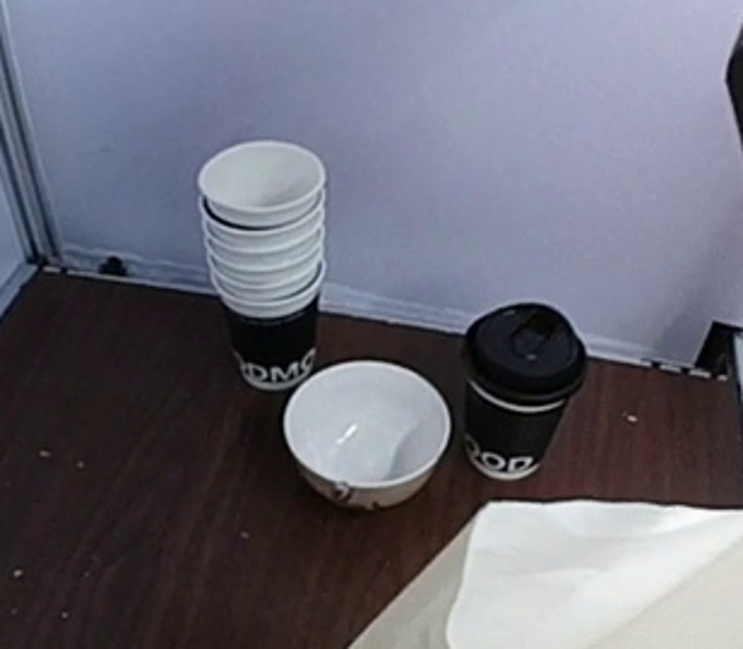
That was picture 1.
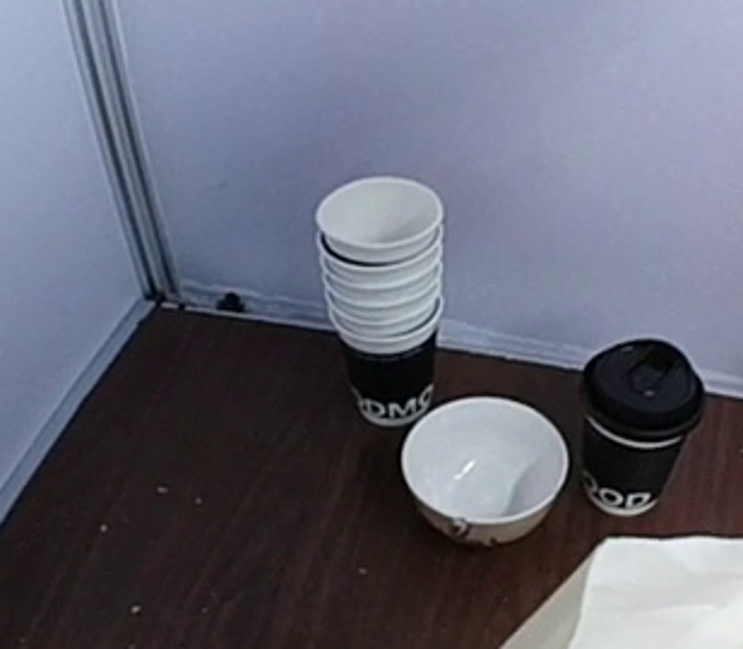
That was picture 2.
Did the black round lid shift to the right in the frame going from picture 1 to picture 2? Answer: yes
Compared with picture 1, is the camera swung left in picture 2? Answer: yes
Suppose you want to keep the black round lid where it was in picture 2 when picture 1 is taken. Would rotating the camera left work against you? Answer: no
